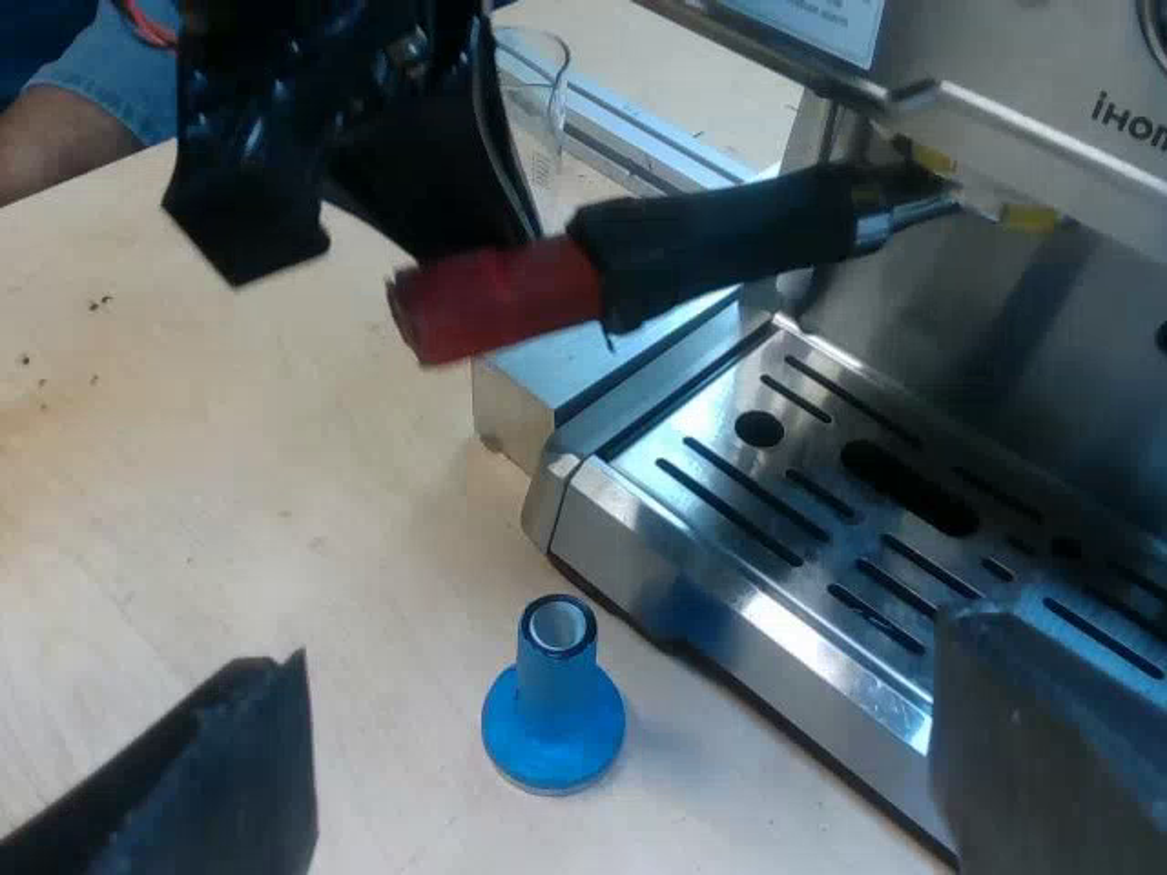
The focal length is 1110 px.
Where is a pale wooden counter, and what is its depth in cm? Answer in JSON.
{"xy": [219, 456], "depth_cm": 48.1}
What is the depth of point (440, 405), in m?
0.508
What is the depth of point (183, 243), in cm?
57.8
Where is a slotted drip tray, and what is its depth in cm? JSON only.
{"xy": [857, 493], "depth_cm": 41.0}
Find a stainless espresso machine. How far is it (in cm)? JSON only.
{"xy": [1076, 73], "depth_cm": 22.5}
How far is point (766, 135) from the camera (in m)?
0.678
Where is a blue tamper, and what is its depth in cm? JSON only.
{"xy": [551, 704], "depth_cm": 36.1}
